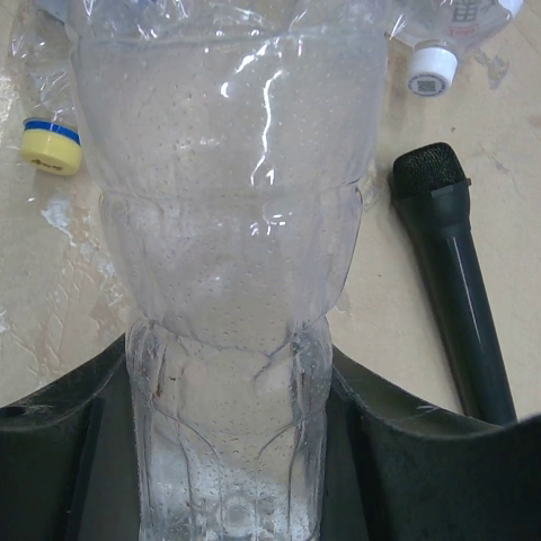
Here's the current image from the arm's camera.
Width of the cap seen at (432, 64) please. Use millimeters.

Approximately 28 mm

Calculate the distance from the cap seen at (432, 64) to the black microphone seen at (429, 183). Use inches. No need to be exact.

Approximately 3 in

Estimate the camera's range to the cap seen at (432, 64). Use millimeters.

Approximately 281 mm

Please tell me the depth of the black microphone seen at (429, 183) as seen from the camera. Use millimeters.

Approximately 287 mm

